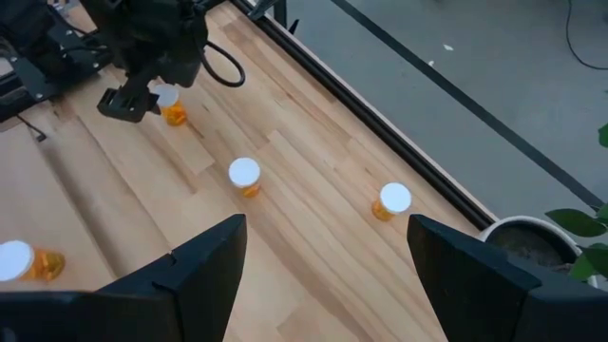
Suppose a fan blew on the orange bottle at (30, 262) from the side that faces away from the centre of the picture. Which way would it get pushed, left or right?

Right.

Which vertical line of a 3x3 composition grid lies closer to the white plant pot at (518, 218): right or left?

Right.

